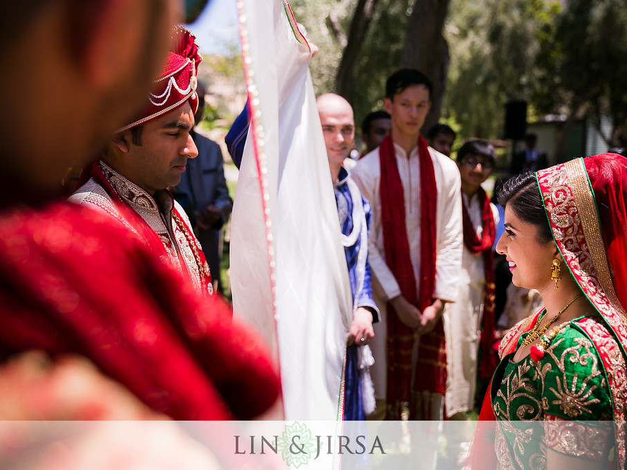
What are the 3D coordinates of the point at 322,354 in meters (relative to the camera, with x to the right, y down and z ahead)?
(0.02, 0.31, 1.43)

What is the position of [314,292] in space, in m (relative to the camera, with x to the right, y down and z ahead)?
(0.00, 0.15, 1.43)

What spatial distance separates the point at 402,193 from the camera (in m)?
3.43

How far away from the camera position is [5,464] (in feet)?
1.54

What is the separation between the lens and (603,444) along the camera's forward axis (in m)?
1.48

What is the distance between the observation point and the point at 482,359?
4067 millimetres

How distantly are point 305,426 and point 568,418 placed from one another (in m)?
0.73

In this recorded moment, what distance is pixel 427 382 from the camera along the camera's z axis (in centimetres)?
343

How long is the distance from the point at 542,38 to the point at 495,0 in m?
3.94

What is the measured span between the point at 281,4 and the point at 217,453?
1.14m

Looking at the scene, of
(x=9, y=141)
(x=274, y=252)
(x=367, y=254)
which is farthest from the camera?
(x=367, y=254)

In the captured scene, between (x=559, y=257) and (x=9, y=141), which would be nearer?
(x=9, y=141)

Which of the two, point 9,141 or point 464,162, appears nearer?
point 9,141

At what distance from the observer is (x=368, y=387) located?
2.81m

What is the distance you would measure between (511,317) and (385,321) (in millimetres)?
1336

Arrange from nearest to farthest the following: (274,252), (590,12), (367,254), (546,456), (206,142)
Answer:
(274,252) → (546,456) → (367,254) → (206,142) → (590,12)

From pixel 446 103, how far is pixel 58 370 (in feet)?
83.8

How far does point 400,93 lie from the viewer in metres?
3.57

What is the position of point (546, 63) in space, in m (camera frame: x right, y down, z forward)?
(10.07, -7.40, 23.56)

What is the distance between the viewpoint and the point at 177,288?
2.00 ft

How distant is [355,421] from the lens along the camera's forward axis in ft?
8.96

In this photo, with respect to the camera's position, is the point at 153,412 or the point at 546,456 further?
the point at 546,456

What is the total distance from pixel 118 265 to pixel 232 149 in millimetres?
1421
